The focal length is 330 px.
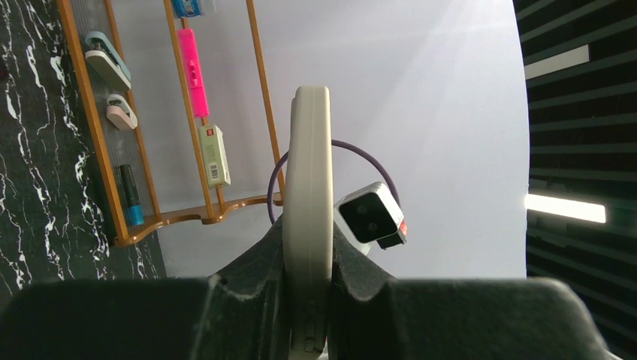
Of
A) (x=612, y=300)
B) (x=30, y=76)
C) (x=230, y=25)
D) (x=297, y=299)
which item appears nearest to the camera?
(x=297, y=299)

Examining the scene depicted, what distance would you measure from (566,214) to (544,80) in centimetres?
90.1

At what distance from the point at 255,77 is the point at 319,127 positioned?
2.322 feet

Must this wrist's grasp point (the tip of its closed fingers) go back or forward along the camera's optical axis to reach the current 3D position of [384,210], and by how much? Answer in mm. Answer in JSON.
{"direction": "forward", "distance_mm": 123}

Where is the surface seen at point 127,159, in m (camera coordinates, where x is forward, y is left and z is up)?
(0.589, 0.338, 0.044)

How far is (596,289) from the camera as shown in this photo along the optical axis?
7.431 feet

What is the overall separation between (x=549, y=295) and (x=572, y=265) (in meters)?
3.105

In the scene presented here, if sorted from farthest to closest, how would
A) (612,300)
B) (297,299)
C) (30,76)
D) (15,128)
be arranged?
(612,300) → (30,76) → (15,128) → (297,299)

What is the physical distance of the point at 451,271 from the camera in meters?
0.879

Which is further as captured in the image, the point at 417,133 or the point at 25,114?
the point at 417,133

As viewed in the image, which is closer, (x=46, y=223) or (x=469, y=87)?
(x=46, y=223)

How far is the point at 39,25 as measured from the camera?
1.421 feet

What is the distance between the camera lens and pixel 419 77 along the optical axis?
807mm

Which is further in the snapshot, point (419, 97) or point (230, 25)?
point (419, 97)

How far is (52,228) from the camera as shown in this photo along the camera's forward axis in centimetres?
38.5

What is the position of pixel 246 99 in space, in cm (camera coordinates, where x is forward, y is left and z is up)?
(75.8, 15.4, 19.6)

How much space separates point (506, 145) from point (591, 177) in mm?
1625

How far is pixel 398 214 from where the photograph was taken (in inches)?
10.94

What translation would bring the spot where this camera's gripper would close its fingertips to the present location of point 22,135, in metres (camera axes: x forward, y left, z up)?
(0.214, 0.327, 0.072)

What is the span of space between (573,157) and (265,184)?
221.3 cm

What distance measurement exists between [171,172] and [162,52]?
0.270 metres

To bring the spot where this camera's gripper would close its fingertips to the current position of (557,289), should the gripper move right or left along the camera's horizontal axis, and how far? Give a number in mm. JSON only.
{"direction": "right", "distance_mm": 29}

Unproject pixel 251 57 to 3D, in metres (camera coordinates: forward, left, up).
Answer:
(0.752, 0.142, 0.292)

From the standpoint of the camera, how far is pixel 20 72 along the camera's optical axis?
0.380 m

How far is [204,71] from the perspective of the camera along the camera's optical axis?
0.737 meters

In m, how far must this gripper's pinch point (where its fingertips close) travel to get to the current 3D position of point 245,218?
0.662

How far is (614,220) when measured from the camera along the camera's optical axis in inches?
78.72
